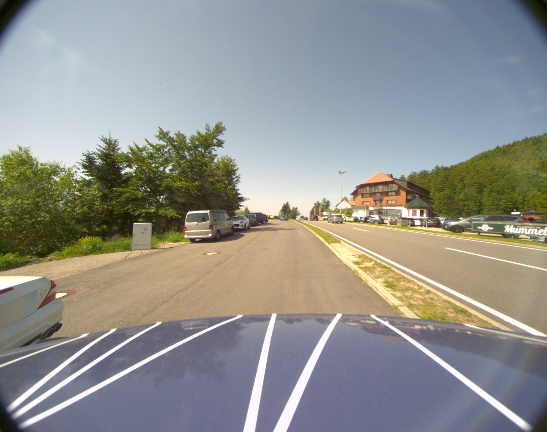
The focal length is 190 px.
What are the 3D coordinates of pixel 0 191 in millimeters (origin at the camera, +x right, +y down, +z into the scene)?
(-14347, -1420, 10052)

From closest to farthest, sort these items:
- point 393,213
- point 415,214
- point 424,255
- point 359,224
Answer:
point 424,255
point 359,224
point 415,214
point 393,213

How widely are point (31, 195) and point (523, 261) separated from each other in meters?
21.6

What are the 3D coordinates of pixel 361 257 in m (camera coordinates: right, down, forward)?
(3.11, 1.40, 6.84)

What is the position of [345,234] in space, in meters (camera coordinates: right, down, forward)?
(5.44, 1.24, 14.66)

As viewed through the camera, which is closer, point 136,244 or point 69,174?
point 136,244

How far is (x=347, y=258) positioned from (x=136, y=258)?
344 inches

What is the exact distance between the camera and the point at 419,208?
205 feet

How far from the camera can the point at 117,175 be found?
14.4 meters

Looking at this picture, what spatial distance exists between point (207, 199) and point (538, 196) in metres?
66.1

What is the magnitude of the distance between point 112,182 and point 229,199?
36.9 feet

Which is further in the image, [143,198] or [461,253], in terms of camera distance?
[143,198]

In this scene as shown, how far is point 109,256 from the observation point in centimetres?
883

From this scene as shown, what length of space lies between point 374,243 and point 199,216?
32.7 feet

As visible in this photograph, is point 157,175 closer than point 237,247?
No

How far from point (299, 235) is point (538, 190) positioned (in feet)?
241

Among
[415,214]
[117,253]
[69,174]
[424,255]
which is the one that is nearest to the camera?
[424,255]

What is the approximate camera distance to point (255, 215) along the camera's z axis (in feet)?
85.0

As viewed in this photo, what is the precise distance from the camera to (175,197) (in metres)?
16.0

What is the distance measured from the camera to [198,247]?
10.7m

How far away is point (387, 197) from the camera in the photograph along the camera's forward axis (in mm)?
70768

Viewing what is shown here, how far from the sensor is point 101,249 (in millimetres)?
9068

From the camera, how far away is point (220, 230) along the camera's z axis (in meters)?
12.4
